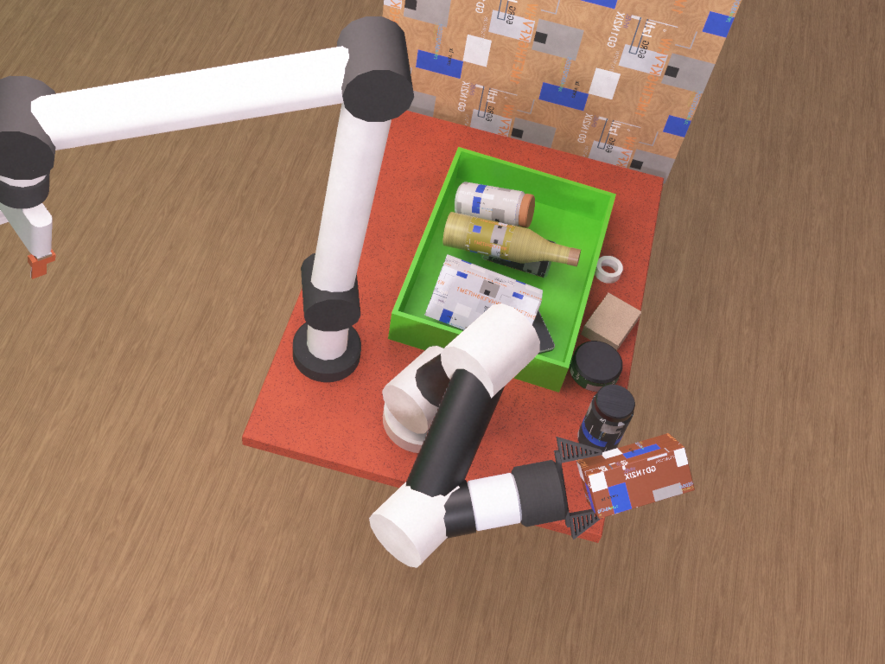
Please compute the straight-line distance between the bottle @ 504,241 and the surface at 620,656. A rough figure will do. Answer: 1.2 m
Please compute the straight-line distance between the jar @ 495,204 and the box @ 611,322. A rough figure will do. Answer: 0.3 m
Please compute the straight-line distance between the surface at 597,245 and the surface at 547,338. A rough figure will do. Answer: 0.2 m
